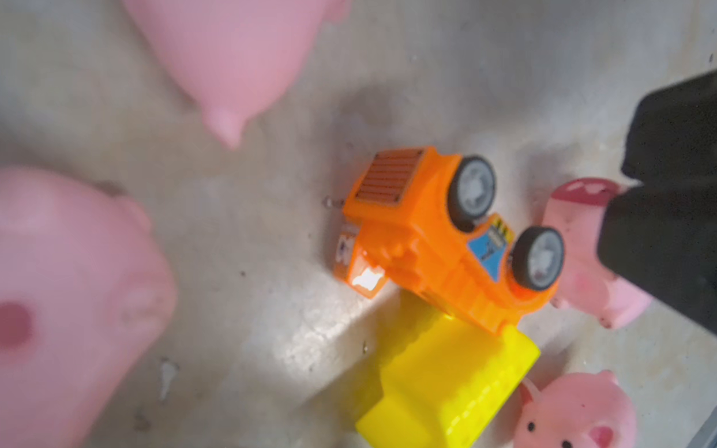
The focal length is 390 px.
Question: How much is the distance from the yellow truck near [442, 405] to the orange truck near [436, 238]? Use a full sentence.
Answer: Measured in 3D, the distance from the yellow truck near [442, 405] to the orange truck near [436, 238] is 32 millimeters.

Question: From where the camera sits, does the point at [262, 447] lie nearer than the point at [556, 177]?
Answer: yes

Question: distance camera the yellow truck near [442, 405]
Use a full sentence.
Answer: The distance from the camera to the yellow truck near [442, 405] is 74 millimeters.

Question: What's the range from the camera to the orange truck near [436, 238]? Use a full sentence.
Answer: From where the picture was taken, the orange truck near [436, 238] is about 67 millimeters away.

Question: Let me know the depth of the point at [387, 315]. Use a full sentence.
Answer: Looking through the camera, the point at [387, 315] is about 97 millimeters away.

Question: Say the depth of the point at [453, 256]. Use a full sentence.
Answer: The distance between the lens and the point at [453, 256] is 69 millimeters.

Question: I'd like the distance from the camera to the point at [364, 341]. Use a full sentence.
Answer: The range from the camera to the point at [364, 341] is 93 millimeters.

